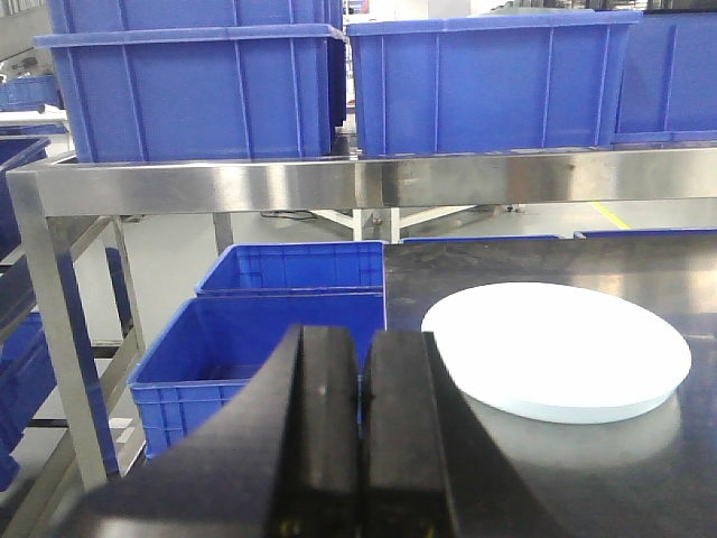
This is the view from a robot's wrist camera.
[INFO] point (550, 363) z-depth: 16.1 in
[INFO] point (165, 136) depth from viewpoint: 27.4 in
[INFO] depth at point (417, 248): 26.1 in
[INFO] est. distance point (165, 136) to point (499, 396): 20.8 in
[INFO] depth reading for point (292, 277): 58.6 in
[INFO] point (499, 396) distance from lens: 13.8 in
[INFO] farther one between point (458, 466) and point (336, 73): point (336, 73)
